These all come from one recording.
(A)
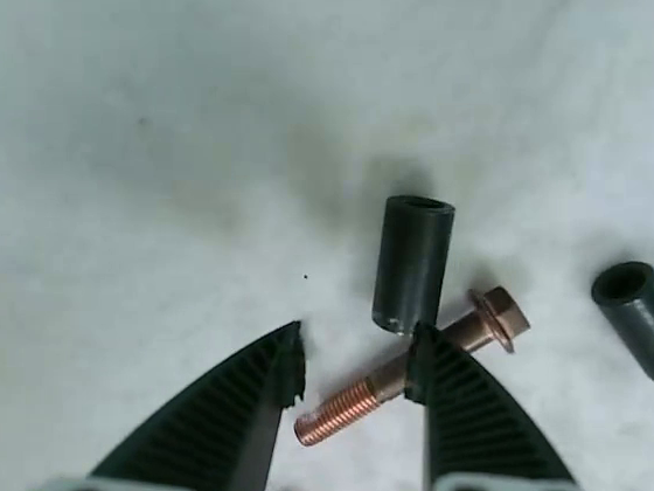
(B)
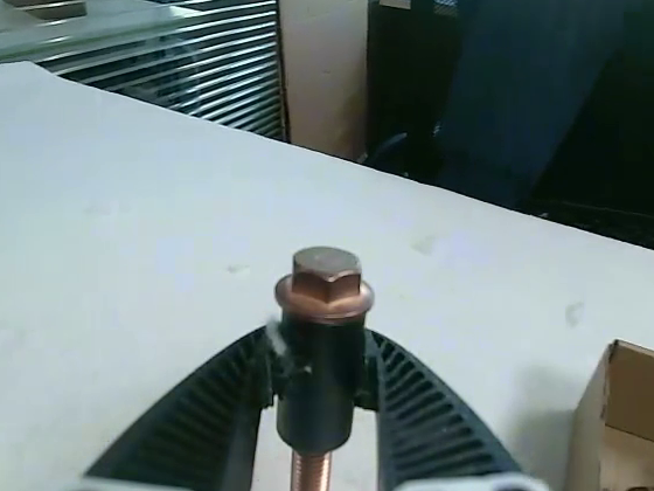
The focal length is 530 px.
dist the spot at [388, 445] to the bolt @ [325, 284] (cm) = 3.6
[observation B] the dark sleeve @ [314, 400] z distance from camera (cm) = 12.2
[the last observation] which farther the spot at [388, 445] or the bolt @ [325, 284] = bolt @ [325, 284]
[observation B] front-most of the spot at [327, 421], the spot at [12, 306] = spot at [327, 421]
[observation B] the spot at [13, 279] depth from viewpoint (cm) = 35.4
